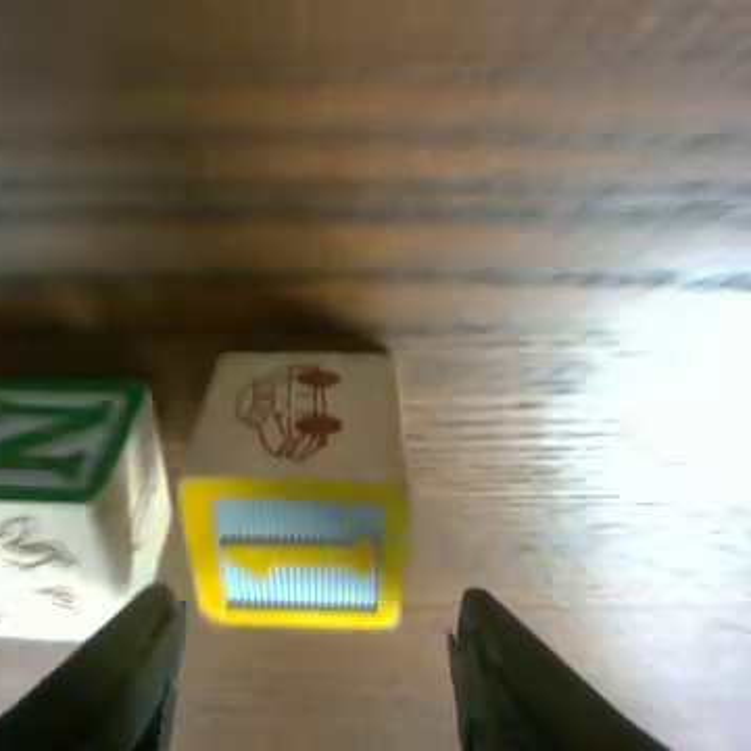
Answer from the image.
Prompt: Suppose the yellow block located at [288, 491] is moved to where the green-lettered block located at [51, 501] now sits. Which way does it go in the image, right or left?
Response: left

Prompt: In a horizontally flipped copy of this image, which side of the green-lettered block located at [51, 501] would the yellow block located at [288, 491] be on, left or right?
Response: left

